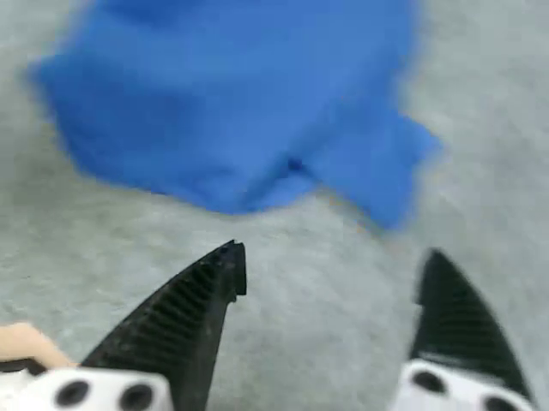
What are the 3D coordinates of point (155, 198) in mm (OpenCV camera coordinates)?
(-61, -1, 210)

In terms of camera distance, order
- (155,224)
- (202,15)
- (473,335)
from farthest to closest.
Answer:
(155,224) > (202,15) > (473,335)

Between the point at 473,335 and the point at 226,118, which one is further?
the point at 226,118

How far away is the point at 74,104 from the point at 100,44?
1.26 inches

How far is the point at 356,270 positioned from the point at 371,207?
41mm

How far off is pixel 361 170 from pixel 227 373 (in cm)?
15.9

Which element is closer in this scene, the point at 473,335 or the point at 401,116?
the point at 473,335

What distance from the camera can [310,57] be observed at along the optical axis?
19.3 cm

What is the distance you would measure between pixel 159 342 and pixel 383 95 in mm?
161

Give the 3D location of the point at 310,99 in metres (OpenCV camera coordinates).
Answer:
(0.021, -0.051, 0.197)

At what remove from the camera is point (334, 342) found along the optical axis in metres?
0.25

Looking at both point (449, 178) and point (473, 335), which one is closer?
point (473, 335)

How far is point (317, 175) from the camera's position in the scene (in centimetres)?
20.9

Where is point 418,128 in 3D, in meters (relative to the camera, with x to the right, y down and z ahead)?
(0.078, -0.038, 0.204)

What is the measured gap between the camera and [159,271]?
22.7 cm

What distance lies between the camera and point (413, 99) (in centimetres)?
19.9

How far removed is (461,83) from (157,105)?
0.505 feet

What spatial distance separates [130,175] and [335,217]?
0.11 m

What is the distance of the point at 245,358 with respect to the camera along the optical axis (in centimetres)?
25.4

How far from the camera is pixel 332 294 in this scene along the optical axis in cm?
23.7

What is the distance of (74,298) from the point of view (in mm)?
231

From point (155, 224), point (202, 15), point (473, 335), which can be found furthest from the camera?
point (155, 224)

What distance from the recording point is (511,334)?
258mm
